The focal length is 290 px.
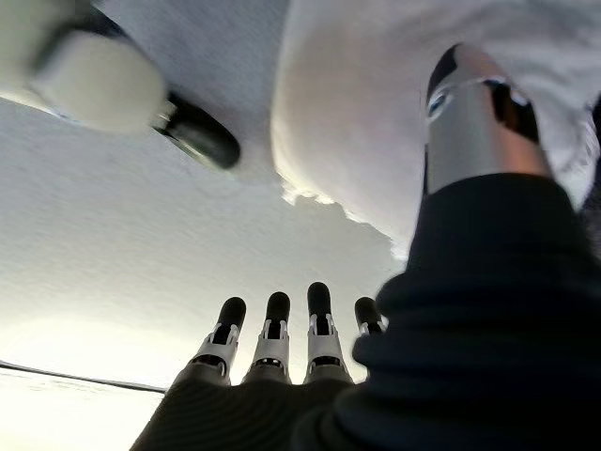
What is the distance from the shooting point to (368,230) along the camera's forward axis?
0.52 metres

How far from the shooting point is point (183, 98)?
415 mm

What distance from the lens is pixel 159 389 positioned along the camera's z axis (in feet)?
1.87

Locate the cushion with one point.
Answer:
[376, 123]

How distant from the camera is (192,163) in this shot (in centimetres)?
44.3
